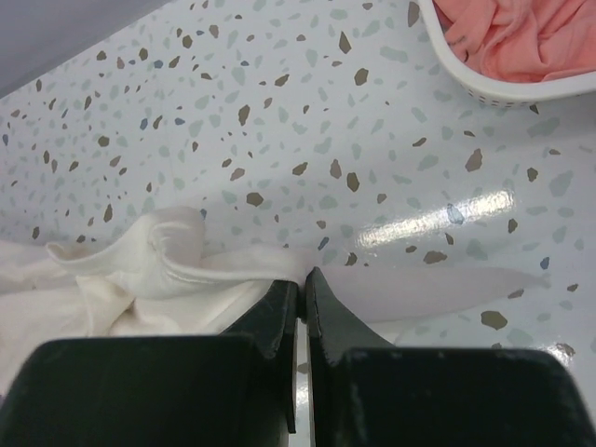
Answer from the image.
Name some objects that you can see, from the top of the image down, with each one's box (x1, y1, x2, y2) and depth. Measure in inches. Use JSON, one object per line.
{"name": "pink cloth", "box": [435, 0, 596, 83], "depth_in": 11.2}
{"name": "white plastic basket", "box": [418, 0, 596, 108], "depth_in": 10.2}

